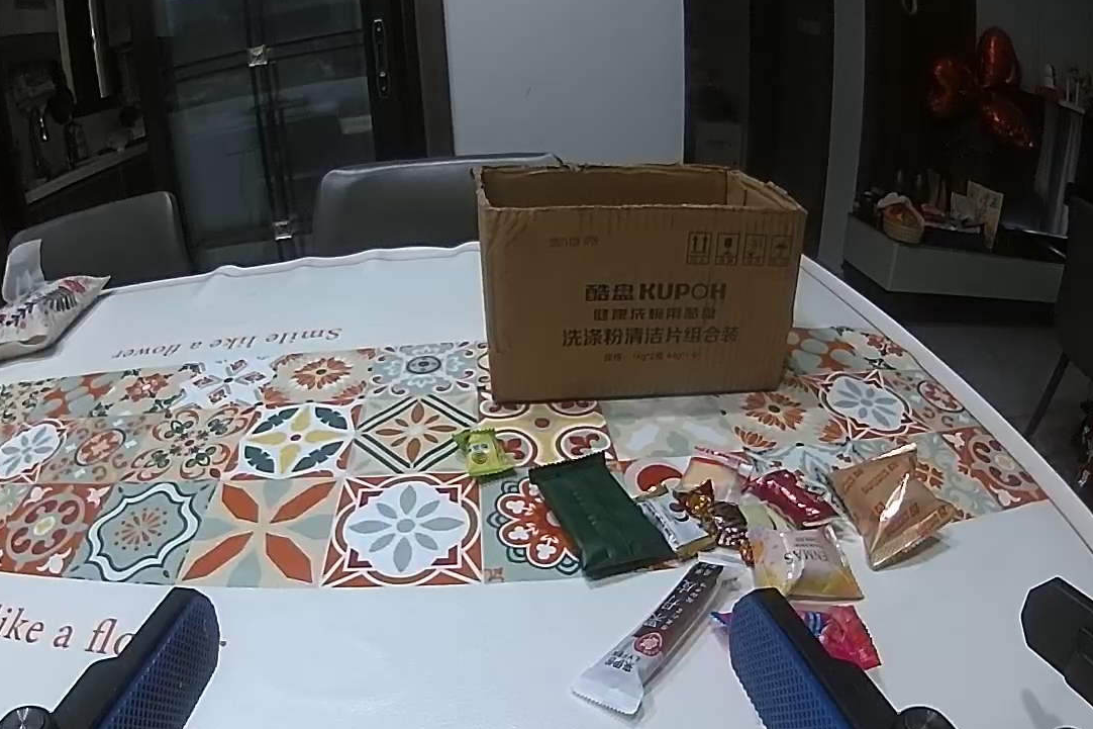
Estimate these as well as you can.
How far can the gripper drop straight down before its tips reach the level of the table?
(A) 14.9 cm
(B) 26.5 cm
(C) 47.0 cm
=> A
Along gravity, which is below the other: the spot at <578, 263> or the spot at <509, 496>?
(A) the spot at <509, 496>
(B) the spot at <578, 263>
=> A
